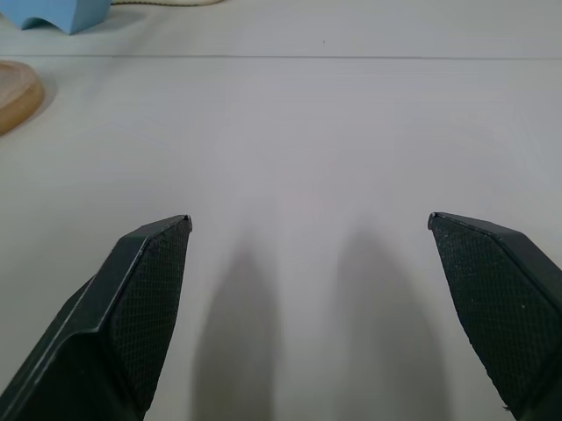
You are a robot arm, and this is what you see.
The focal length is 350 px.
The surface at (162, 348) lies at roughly 8 centimeters from the camera.
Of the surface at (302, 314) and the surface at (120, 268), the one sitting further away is the surface at (302, 314).
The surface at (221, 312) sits 12 centimeters from the camera.
